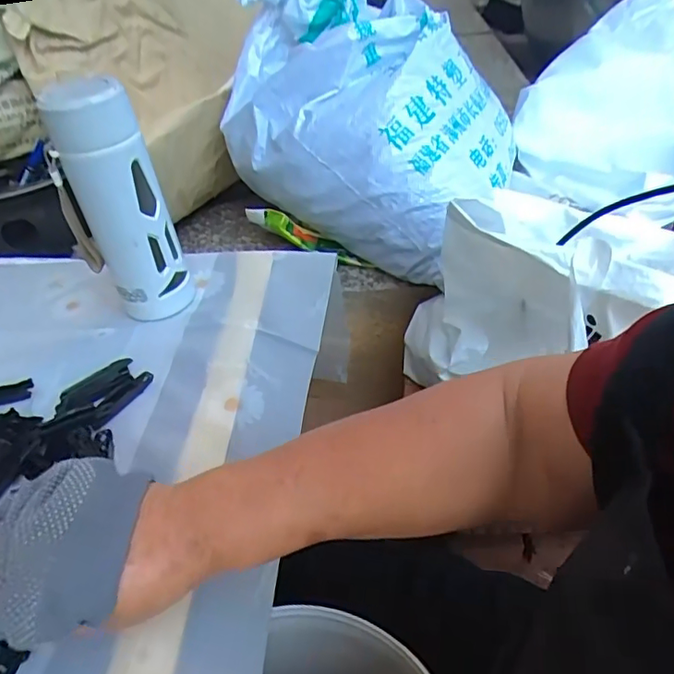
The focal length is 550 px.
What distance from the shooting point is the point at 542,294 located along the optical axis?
47.7 centimetres

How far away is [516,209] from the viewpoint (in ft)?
1.692

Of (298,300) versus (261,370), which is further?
(298,300)

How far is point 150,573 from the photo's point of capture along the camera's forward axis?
0.292 meters

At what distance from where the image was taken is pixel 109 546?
299mm

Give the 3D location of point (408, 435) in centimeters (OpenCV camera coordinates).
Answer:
(4.1, 5.6, 31.2)

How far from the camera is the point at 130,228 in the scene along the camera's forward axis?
47.8 cm

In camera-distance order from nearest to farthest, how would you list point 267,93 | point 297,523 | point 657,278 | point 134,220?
point 297,523 < point 657,278 < point 134,220 < point 267,93

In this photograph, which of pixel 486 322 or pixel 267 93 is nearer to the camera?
pixel 486 322

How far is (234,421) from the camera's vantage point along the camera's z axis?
435mm

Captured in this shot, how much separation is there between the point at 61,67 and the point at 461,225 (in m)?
0.572

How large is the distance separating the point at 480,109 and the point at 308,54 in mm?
214

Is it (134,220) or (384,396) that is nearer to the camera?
(134,220)

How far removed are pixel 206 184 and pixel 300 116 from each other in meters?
0.258

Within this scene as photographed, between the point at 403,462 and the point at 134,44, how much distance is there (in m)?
0.792

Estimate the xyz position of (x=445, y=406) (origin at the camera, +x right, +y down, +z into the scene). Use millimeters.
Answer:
(63, 40, 318)

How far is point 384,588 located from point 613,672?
362mm

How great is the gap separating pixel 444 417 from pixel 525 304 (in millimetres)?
239

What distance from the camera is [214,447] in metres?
0.421

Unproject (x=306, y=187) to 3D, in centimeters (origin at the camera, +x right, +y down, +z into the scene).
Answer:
(-3.7, -18.0, 66.4)

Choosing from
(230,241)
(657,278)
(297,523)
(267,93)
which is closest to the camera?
(297,523)

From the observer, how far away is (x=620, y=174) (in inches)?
28.59

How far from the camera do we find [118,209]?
0.467 metres
